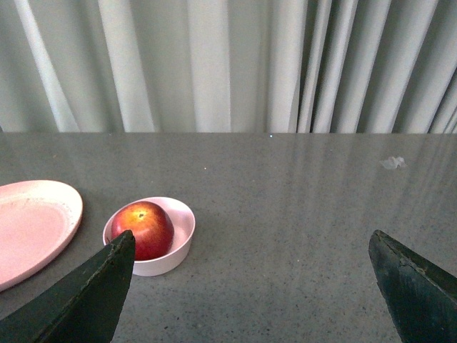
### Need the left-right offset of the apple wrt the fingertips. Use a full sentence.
The side offset from the fingertips to the apple works out to 4.3 inches to the left.

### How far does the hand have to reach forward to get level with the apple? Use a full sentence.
The approach depth from the fingertips to the apple is about 7.8 inches.

